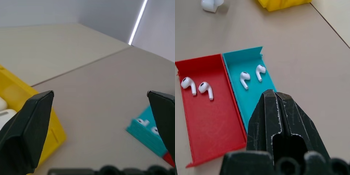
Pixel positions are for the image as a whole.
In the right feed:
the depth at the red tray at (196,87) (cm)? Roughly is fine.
24 cm

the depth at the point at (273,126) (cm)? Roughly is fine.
6 cm

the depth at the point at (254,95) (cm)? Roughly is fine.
24 cm

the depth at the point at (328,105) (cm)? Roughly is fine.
25 cm

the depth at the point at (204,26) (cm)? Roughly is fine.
30 cm

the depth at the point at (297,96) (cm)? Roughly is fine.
25 cm

